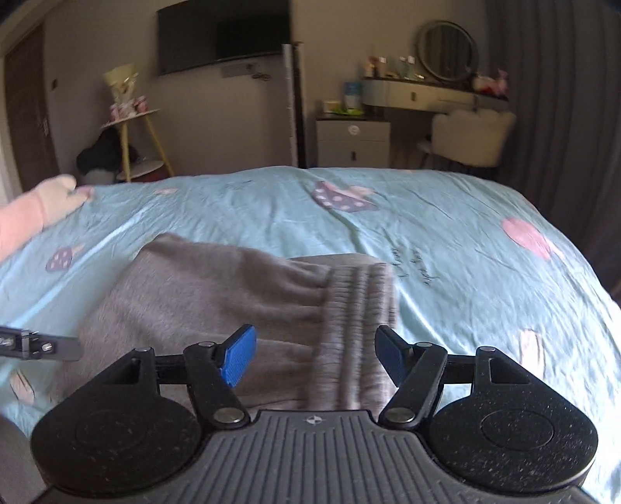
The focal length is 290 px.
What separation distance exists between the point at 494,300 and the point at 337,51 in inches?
69.81

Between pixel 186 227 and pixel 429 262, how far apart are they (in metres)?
0.405

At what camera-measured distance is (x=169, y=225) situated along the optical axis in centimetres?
49.1

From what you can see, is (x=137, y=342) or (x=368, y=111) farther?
(x=368, y=111)

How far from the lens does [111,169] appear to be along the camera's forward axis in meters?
1.666

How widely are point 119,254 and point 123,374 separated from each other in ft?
1.484

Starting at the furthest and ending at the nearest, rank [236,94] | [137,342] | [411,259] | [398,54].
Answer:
[236,94] > [398,54] > [411,259] > [137,342]

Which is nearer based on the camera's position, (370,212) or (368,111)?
(370,212)

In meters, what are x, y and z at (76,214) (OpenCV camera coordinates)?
(-0.670, -0.136, 0.602)

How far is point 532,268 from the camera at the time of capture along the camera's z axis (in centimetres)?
35.0

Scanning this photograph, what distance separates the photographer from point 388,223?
18.38 inches

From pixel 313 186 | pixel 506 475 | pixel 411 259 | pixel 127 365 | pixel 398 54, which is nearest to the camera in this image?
pixel 506 475

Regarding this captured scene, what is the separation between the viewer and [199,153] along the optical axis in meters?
1.897

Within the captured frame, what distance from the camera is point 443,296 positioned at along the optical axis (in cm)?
32.5

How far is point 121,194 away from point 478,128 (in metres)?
1.460

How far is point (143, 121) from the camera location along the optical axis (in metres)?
1.713

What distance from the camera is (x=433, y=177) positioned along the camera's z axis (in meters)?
0.637

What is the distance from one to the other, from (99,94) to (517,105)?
2.941 metres

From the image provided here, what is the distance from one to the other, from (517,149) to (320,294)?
163.4 centimetres

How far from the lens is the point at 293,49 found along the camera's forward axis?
1.313 meters

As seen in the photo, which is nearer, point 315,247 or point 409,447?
point 409,447

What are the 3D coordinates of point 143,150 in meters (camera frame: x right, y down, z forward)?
(-1.333, -0.876, 1.840)

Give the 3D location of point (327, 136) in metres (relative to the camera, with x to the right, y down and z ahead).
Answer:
(0.068, -0.669, 1.432)
